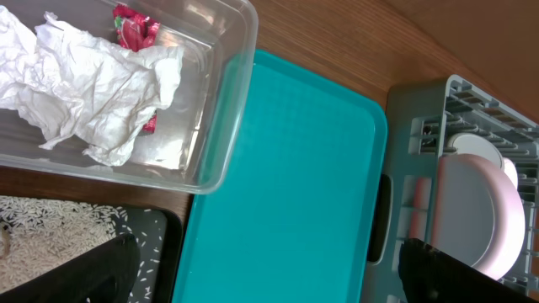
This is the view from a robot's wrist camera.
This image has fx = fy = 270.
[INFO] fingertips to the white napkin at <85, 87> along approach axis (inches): 7
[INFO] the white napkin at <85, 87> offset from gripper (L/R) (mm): left: 165
